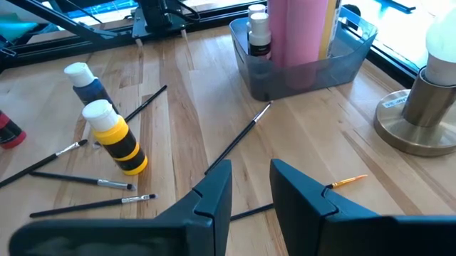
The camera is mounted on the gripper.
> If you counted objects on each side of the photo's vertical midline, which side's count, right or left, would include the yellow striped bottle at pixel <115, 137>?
left
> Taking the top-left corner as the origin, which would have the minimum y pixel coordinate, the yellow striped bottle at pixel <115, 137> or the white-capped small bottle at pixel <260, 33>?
the white-capped small bottle
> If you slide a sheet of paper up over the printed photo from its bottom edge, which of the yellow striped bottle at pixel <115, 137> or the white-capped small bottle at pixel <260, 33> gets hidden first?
the yellow striped bottle
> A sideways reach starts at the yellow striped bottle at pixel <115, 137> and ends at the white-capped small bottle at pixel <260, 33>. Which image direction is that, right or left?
right
